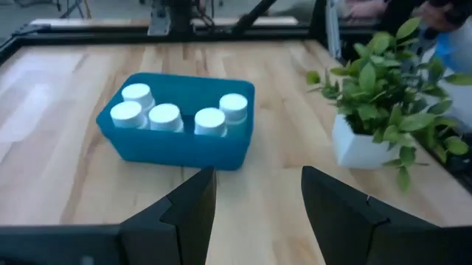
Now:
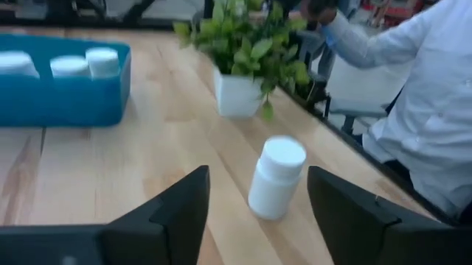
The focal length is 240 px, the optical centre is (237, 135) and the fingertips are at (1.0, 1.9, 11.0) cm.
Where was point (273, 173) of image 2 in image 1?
out of view
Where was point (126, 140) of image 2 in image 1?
[249, 189]
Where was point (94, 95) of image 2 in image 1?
[226, 147]
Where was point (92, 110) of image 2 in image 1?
[222, 158]
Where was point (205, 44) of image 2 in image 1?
[346, 106]
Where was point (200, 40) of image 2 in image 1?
[342, 102]
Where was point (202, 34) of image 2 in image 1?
[345, 97]
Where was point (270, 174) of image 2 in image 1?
out of view
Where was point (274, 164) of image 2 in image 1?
out of view
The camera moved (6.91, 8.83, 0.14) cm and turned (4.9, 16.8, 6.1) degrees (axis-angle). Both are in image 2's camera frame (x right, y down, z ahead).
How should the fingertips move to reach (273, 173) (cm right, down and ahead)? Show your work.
Match in image 1: out of view, so can't triangulate
Depth ≈ 19.5 cm
Right of the camera = (x − centre x) × depth ÷ focal length = (273 − 237) × 19.5 ÷ 240 = 2.9 cm
Down from the camera = (y − centre y) × depth ÷ focal length = (173 − 135) × 19.5 ÷ 240 = 3.1 cm
Offset = (right, down, depth) − fingertips = (2.9, 3.1, 19.5) − (1.0, 1.9, 11.0) = (1.9, 1.2, 8.5) cm
Would closing now pinch that exact spot? no
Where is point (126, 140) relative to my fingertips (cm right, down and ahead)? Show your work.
Match in image 1: (249, 189)
Lens distortion: small
With the camera's turn undone = (249, 189) rotated by (-4.9, -16.8, -6.1) degrees = (184, 215)
Parallax in y = 215 − 140 = 75 px
Pixels from centre = 215 − 135 = 80 px
Depth = (focal length × move down − pixels from centre × move ahead) ÷ parallax = (240 × 8.83 − 80 × 0.14) ÷ 75 = (2119.2 − 11.2) ÷ 75 = 2108 ÷ 75 = 28.1 cm
Right of the camera ≈ -13.2 cm
Down from the camera ≈ 0.7 cm
Offset = (right, down, depth) − fingertips = (-13.2, 0.7, 28.1) − (1.0, 1.9, 11.0) = (-14.2, -1.2, 17.1) cm
Would closing now pinch that exact spot? no
